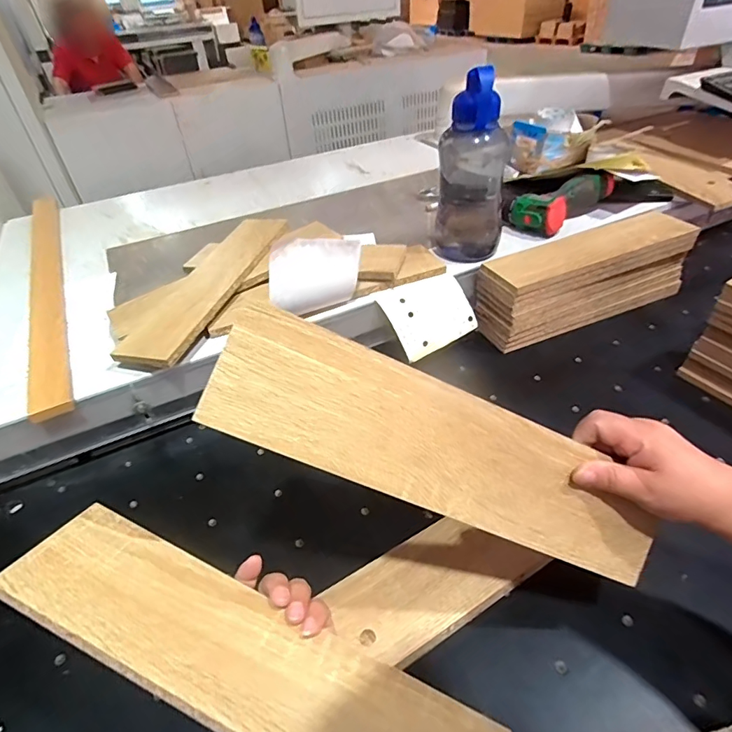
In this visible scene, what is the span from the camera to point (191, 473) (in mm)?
609

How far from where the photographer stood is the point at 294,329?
1.038 ft

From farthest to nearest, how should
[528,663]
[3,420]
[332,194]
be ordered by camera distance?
[332,194] → [3,420] → [528,663]

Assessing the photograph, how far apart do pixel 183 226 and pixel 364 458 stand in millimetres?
783

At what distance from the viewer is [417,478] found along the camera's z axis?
1.116 ft

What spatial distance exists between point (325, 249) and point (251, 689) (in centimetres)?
49.3

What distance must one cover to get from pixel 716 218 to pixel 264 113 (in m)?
1.855

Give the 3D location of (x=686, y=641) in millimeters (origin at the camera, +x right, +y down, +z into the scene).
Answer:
(294, 252, 426)

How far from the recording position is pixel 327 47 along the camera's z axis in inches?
93.83

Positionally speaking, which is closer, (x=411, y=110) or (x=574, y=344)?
(x=574, y=344)

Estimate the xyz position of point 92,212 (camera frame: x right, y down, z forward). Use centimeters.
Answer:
(-59.2, -33.2, 100.5)

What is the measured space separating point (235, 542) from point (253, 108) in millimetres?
2071

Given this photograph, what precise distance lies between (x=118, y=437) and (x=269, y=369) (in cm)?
42.4

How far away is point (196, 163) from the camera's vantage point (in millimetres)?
2064

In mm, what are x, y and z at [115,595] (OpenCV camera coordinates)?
(-182, 166, 337)

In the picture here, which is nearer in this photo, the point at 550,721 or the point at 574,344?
the point at 550,721

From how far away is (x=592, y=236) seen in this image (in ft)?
2.568

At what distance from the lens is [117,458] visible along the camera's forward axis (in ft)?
2.095

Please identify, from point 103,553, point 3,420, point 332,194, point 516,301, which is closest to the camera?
point 103,553

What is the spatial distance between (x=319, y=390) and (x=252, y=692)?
20.6 cm

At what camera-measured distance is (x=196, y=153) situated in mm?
2037

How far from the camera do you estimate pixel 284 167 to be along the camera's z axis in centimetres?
112.3

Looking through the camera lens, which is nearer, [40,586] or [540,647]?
[40,586]
